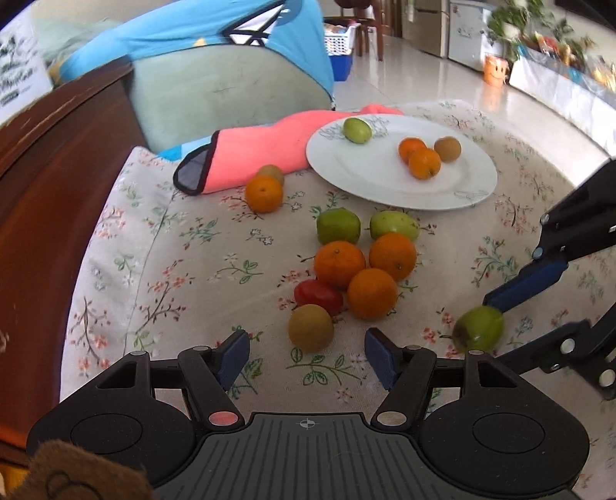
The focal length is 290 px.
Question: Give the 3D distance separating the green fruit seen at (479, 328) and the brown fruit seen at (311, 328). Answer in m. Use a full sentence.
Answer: The estimated distance from the brown fruit seen at (311, 328) to the green fruit seen at (479, 328) is 0.096 meters.

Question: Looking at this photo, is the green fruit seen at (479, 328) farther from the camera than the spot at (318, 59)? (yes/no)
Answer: No.

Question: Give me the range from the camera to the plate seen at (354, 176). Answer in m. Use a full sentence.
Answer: From where the picture was taken, the plate seen at (354, 176) is about 0.258 meters away.

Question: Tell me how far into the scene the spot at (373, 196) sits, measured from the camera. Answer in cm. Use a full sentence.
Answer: Measured from the camera, the spot at (373, 196) is 22.4 centimeters away.

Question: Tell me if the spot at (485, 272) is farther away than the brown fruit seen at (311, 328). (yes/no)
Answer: Yes.

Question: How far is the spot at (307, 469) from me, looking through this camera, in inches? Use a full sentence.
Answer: From the lens, the spot at (307, 469) is about 1.7 inches away.

